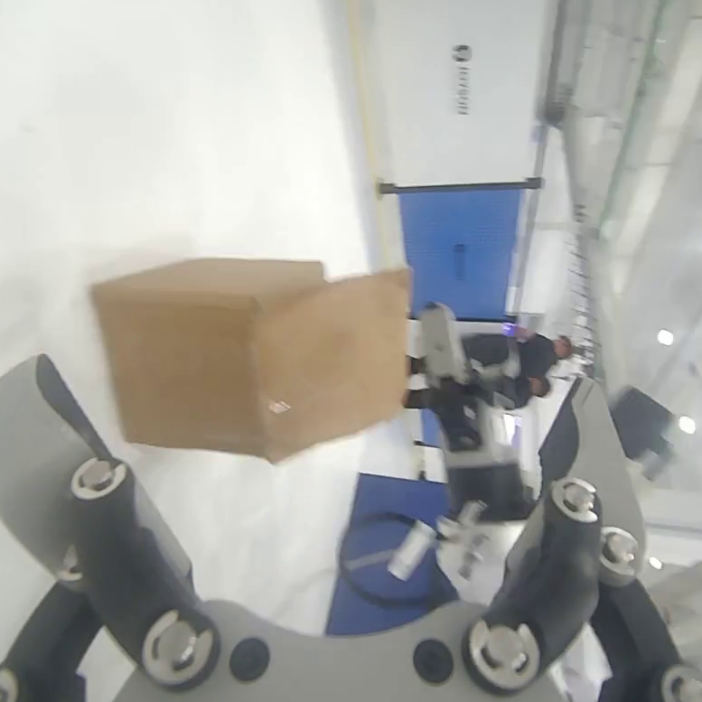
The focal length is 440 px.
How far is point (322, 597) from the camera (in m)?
0.566
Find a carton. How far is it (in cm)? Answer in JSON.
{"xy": [245, 360], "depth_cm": 16.7}
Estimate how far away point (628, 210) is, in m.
5.090
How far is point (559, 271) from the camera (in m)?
5.766
